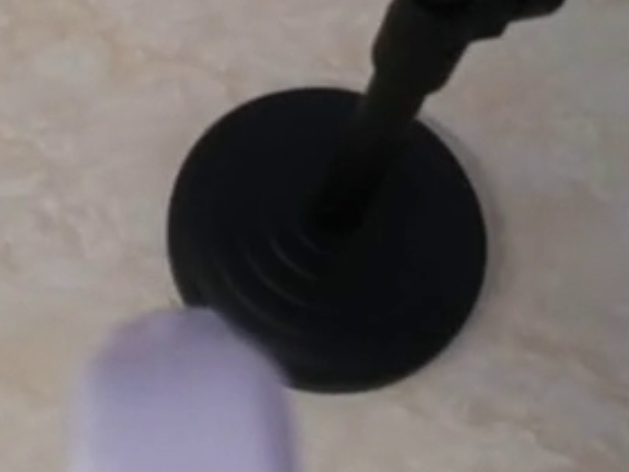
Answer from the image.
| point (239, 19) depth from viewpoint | 438 millimeters. |
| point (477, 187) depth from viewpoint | 427 millimeters. |
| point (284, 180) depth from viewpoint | 395 millimeters. |
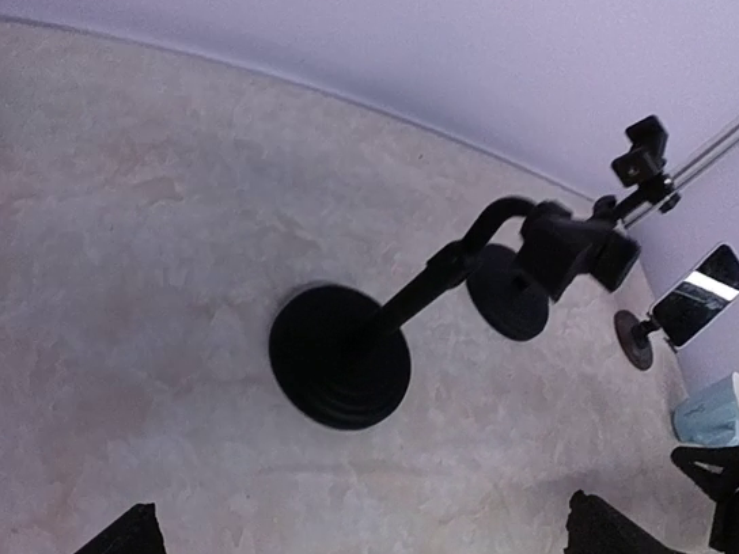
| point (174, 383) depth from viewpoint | 284 millimeters. |
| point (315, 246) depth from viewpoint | 404 millimeters. |
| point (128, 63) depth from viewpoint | 400 millimeters. |
